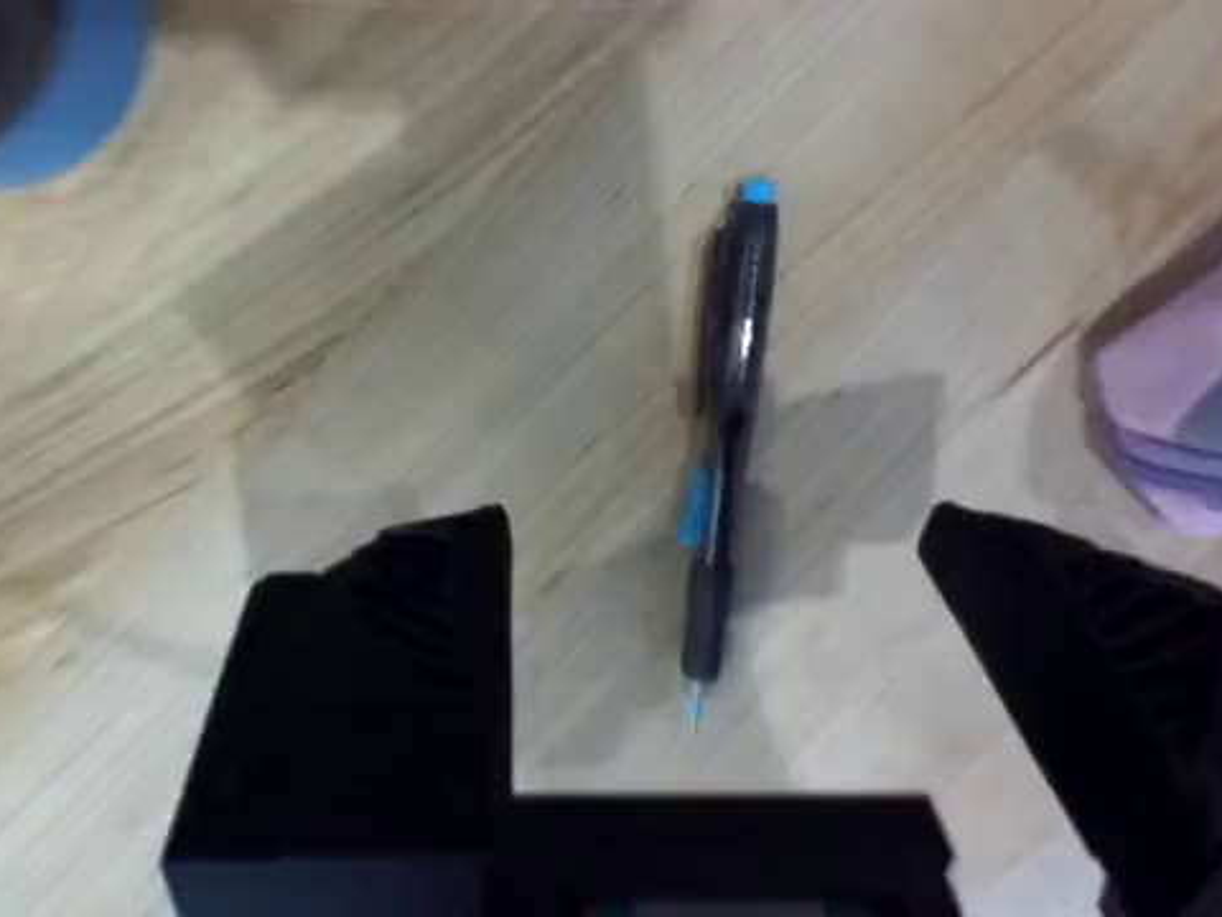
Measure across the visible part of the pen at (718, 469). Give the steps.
Physical span: about 15.0 cm
Endpoints: (695, 722), (746, 177)
Span in pixels = sqrt((746 - 695)^2 + (722 - 177)^2) = 547 px
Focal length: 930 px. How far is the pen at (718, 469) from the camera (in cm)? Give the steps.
Distance from the camera = focal length * physical span / span in pixels = 930 * 15.0 / 547 = 25.5 cm
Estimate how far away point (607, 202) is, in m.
0.23
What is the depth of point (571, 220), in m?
0.23
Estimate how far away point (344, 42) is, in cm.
21.1
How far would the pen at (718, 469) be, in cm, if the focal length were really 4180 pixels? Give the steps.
Distance from the camera = focal length * physical span / span in pixels = 4180 * 15.0 / 547 = 114.6 cm
